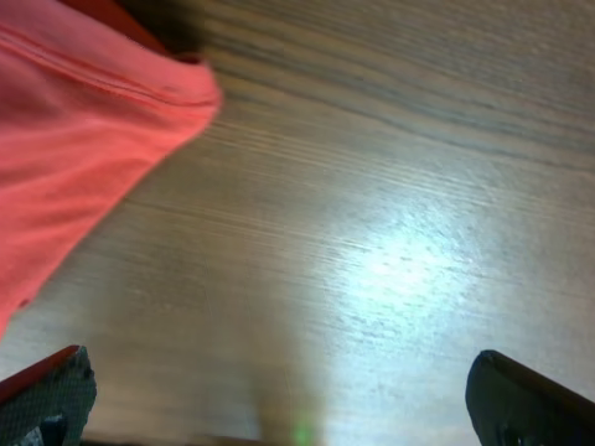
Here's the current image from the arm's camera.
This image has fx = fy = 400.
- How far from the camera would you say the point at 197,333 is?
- The point at 197,333 sits about 26.6 centimetres away.
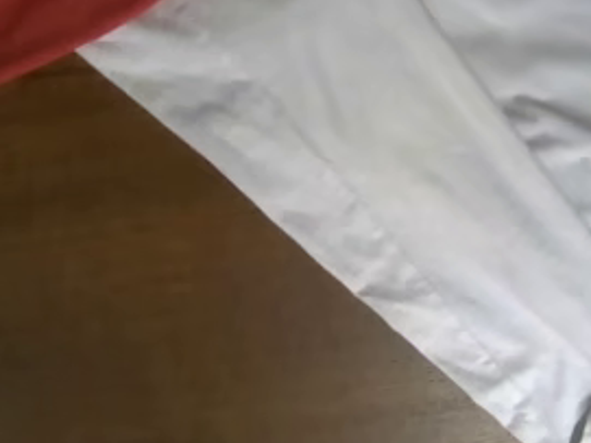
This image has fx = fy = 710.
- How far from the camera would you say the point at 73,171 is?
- The point at 73,171 sits about 33.0 centimetres away.
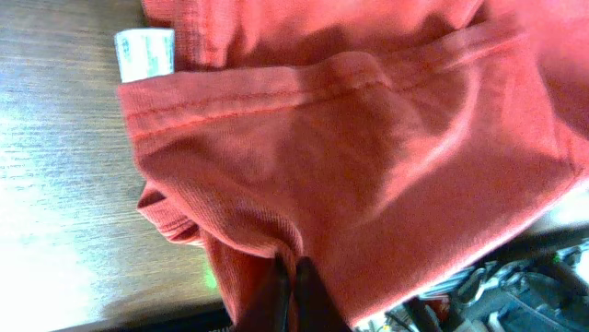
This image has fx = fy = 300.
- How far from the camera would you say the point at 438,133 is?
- The point at 438,133 sits about 18.9 centimetres away.
